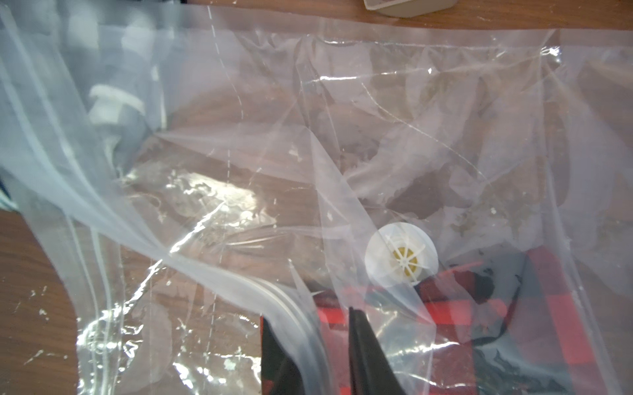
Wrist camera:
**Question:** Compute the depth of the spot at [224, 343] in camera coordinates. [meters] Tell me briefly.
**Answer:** Seen from the camera, the spot at [224, 343] lies at a depth of 0.191 m.

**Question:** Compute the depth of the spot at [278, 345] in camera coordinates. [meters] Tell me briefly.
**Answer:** Seen from the camera, the spot at [278, 345] lies at a depth of 0.074 m.

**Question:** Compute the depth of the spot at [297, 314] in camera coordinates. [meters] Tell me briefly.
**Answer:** Seen from the camera, the spot at [297, 314] lies at a depth of 0.139 m.

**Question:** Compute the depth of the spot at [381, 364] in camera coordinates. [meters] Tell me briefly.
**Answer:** Seen from the camera, the spot at [381, 364] lies at a depth of 0.065 m.

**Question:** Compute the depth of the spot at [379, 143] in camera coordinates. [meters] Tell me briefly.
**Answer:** Seen from the camera, the spot at [379, 143] lies at a depth of 0.221 m.

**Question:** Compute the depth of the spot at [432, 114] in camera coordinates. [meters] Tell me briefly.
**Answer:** Seen from the camera, the spot at [432, 114] lies at a depth of 0.224 m.

